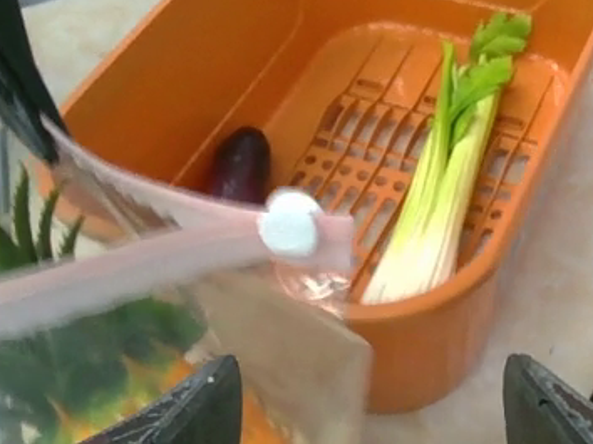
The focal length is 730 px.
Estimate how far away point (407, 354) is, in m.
0.376
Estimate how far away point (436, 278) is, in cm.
45.6
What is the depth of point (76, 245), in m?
0.272
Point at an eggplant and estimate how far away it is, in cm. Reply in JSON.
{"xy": [240, 181], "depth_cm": 52.7}
